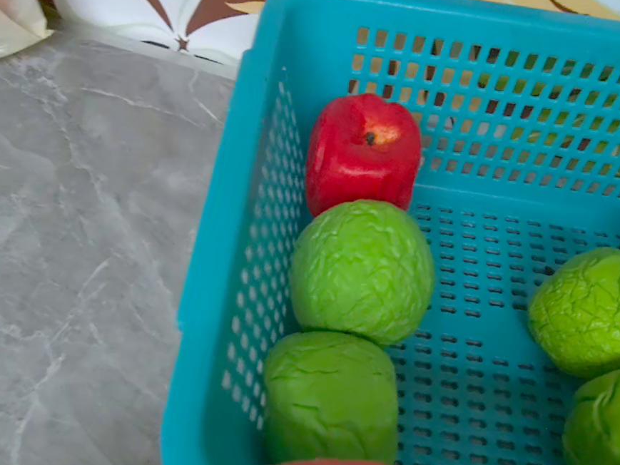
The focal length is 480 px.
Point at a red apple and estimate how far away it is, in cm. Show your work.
Position in the image: (366, 136)
Edges: (308, 157), (420, 150)
Apparent span = sqrt((420 - 308)**2 + (157 - 150)**2) = 112 px
Physical span ~ 6.0 cm
Depth = focal length * physical span / apparent span = 480 * 6.0 / 112 = 25.7 cm
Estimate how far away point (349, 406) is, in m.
0.20
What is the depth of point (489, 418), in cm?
26.6
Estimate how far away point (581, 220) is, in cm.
32.8
